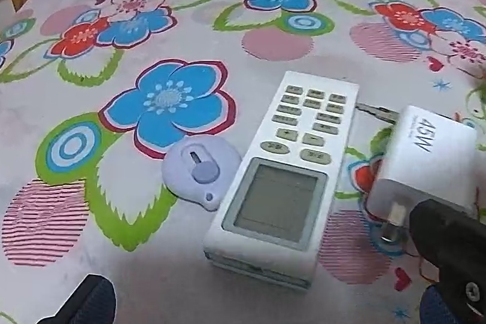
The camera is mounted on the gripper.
From the white remote control, is the small lilac oval gadget down or up in the frame? up
Is the white remote control narrower than a width of 3 cm? (Y/N) N
